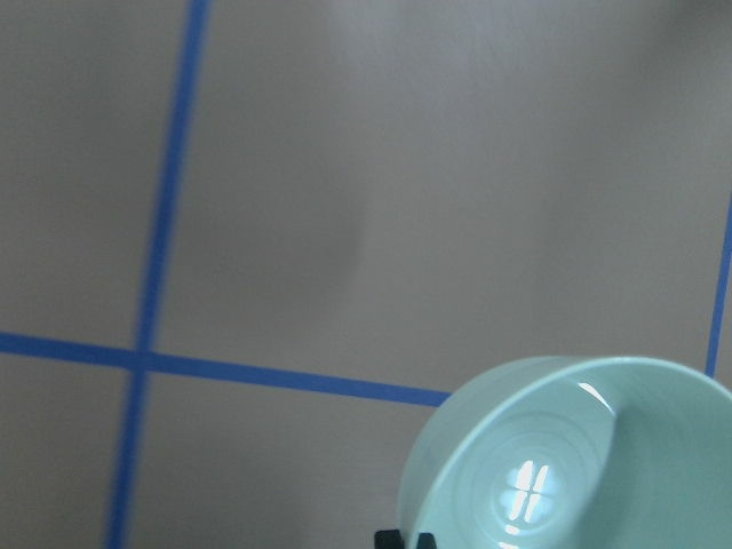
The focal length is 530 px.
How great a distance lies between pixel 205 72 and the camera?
11.52 inches

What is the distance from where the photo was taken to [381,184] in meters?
0.33

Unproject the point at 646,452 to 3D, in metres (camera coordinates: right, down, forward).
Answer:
(0.105, 0.065, 0.199)

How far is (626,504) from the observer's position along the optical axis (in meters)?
0.20

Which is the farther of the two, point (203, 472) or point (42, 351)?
point (203, 472)

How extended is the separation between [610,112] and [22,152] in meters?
0.37

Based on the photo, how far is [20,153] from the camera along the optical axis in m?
0.27

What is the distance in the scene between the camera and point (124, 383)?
0.29 m

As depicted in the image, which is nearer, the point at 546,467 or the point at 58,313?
the point at 546,467

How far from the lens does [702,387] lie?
6.87 inches

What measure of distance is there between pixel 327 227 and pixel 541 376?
17.8cm

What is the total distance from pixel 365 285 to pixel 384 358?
0.05 metres

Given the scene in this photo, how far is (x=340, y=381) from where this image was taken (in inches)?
12.64

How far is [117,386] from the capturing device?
0.934 ft

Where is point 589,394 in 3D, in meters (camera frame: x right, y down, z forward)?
(0.084, 0.044, 0.201)

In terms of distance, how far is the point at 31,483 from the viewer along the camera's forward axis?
0.27m

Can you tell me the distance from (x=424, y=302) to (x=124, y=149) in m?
0.19

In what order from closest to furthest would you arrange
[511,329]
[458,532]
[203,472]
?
[458,532], [203,472], [511,329]

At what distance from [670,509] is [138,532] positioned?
26.0 centimetres

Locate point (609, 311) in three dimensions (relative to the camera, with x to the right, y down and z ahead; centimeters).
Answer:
(17.4, 2.4, 38.1)

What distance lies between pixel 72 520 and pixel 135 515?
31 millimetres

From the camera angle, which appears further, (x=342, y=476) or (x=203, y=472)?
(x=342, y=476)

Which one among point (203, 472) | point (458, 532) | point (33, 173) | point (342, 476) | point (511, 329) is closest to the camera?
point (458, 532)
